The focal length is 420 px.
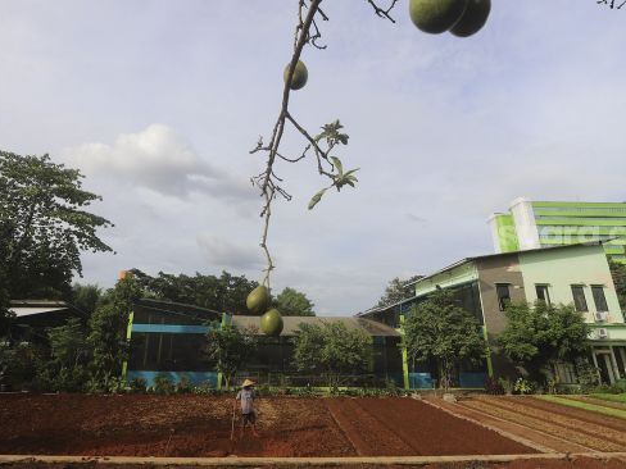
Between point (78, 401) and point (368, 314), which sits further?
point (368, 314)

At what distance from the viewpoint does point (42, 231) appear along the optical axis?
19.8 m

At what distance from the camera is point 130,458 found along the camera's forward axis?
20.5 ft

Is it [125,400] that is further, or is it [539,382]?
[539,382]

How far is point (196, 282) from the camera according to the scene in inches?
1206

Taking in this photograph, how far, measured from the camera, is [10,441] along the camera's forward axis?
7.06 m

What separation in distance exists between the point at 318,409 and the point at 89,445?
21.1 feet

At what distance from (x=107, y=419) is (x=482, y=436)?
8.19 metres

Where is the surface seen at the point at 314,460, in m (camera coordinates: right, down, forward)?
(0.02, 3.51, 6.48)

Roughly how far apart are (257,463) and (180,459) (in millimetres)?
1183

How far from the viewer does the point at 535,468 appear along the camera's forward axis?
6.28 metres

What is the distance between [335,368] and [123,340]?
26.4 feet

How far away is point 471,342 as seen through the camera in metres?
15.1

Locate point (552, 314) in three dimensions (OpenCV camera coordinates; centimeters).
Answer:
(873, 295, 1591)

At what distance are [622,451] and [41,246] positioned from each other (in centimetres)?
2243

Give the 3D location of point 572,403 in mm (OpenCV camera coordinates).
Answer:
(7981, 5213, 13428)

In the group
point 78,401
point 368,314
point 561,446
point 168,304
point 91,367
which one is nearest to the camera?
point 561,446

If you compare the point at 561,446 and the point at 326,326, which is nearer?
the point at 561,446

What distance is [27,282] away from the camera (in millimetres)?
19765

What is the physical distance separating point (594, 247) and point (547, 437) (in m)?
13.1

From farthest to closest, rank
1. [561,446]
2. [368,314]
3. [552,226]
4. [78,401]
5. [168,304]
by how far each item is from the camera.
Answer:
1. [552,226]
2. [368,314]
3. [168,304]
4. [78,401]
5. [561,446]

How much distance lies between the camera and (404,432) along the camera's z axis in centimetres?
880

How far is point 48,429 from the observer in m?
8.09
